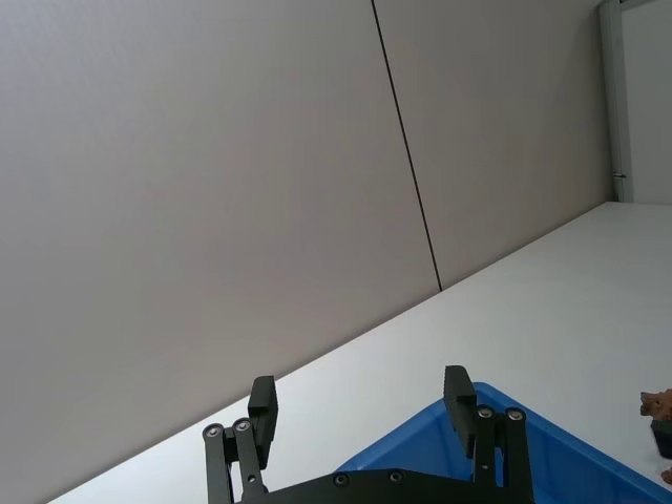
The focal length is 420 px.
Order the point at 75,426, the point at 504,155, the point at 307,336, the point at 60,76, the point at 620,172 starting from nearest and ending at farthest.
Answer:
1. the point at 60,76
2. the point at 75,426
3. the point at 307,336
4. the point at 504,155
5. the point at 620,172

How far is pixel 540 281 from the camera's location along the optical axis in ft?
1.976

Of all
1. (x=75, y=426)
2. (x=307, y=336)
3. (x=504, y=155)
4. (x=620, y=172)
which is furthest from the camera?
(x=620, y=172)

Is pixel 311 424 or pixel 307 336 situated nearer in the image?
pixel 311 424

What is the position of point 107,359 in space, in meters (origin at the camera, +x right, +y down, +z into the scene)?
(-0.259, 0.128, 0.461)

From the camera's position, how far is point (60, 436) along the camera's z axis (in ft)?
1.479

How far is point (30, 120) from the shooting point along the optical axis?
0.401 meters

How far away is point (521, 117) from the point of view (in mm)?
672

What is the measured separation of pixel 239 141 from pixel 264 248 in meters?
0.134

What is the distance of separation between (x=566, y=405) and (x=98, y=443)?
1.646ft

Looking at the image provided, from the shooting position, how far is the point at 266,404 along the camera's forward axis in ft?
0.531

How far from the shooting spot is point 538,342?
477 millimetres

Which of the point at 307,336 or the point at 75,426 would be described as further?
the point at 307,336

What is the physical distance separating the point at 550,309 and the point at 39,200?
60.2 centimetres

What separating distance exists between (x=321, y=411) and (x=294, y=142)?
1.063ft

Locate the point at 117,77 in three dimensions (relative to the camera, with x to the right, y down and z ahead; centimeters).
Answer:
(-23.0, -17.6, 42.7)

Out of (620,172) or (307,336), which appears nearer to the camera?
(307,336)

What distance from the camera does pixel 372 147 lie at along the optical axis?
1.867 ft

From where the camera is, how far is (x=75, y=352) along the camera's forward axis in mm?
445

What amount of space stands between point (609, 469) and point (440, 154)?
1.521 feet

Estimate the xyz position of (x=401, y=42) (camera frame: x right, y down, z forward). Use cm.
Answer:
(8.7, -27.9, 56.4)

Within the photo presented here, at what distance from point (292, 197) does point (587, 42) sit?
588mm

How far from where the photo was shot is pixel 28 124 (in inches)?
15.78
